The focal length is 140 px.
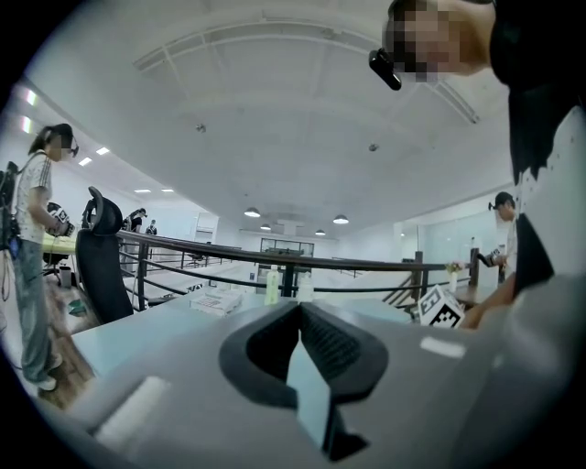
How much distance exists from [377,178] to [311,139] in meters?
2.338

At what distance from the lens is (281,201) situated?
603.4 centimetres

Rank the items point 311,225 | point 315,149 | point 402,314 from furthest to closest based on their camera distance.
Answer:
point 311,225
point 315,149
point 402,314

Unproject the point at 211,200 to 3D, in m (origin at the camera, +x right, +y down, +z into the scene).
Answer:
(-2.778, -1.131, 4.132)

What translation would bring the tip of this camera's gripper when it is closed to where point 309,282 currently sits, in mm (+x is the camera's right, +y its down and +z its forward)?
(62, 196, 573)

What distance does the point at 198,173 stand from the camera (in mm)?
3090

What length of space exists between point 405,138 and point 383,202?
2.507 m

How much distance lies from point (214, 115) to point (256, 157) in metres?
1.510

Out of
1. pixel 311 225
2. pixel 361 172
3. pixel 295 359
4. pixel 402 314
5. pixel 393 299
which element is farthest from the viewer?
pixel 311 225

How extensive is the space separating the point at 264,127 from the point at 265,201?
3.667 meters

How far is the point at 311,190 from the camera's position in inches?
191.38

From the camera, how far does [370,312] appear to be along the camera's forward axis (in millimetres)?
655

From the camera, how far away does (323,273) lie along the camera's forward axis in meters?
8.328

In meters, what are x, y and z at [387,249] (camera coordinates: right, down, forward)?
(3.137, 0.531, 4.171)

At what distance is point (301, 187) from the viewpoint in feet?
15.607

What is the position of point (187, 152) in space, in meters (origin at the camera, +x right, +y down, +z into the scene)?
(-2.545, -1.924, 2.481)

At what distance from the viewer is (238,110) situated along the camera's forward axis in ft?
6.672

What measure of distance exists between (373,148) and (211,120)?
3291 millimetres

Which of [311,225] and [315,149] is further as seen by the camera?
[311,225]

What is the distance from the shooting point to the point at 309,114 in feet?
6.993

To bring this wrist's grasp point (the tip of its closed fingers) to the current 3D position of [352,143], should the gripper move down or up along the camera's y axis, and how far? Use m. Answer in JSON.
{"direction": "up", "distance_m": 2.090}

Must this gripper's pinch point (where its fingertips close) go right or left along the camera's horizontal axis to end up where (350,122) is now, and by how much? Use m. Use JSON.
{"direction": "right", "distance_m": 1.052}

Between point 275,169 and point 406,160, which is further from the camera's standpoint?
point 275,169

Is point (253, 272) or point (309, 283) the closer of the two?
point (309, 283)

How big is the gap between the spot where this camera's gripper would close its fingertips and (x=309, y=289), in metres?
0.608

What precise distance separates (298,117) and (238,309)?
3.107m

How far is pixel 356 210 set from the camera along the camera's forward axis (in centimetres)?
573.0
